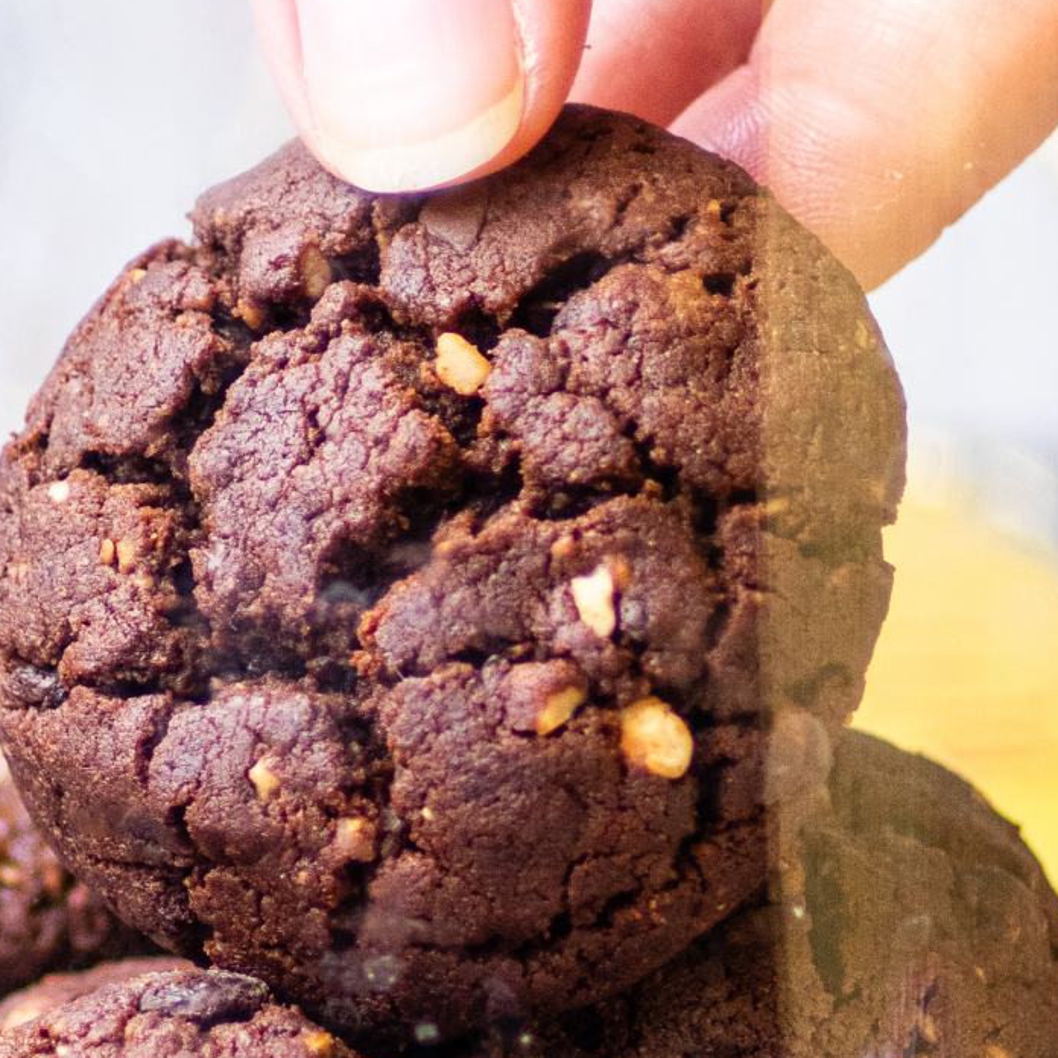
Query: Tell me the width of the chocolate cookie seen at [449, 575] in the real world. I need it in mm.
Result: It measures about 55 millimetres.
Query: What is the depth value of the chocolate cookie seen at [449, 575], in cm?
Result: I'd estimate 35 centimetres.
